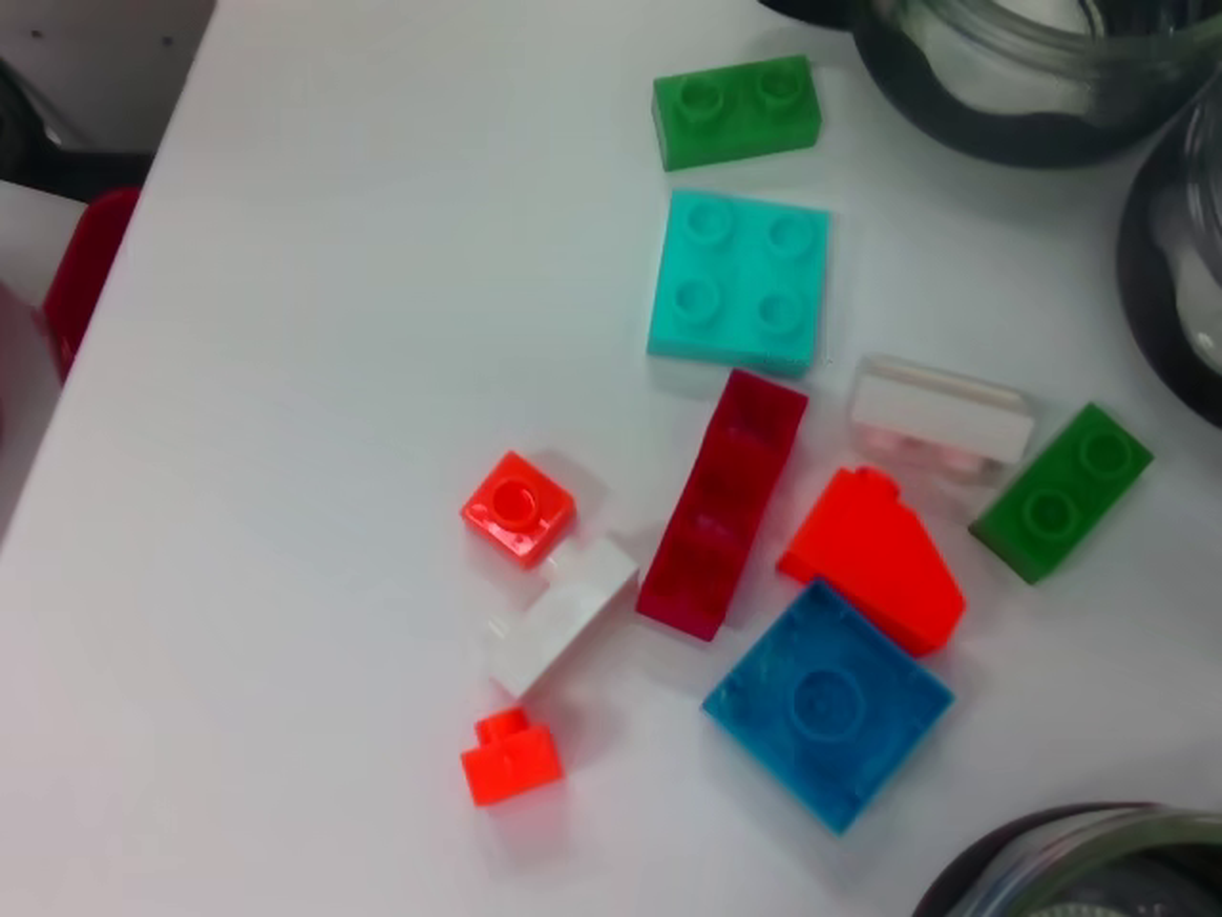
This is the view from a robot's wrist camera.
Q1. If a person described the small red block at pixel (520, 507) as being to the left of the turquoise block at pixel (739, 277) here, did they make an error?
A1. no

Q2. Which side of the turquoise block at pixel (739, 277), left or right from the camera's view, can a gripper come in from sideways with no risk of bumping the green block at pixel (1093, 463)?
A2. left

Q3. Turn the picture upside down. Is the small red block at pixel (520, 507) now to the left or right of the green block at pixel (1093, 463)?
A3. right

